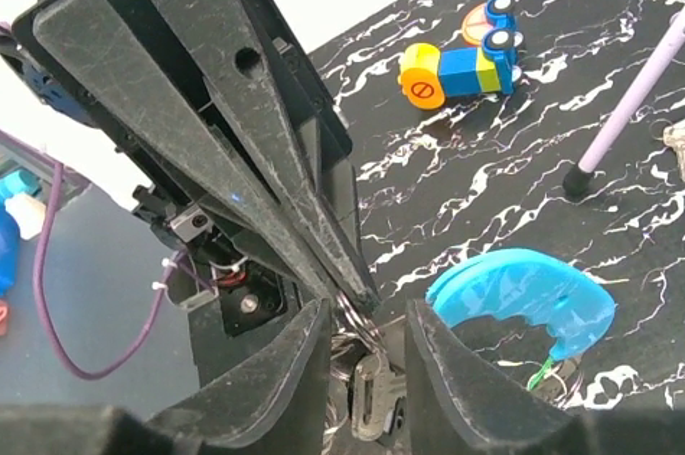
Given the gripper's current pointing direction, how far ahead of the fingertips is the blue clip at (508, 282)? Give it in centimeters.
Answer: Close to 1.7 cm.
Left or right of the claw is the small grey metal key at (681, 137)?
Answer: right
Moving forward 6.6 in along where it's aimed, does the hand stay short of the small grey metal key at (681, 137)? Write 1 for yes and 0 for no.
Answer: 1
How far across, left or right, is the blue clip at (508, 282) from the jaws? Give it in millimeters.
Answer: Maybe 42 mm right.
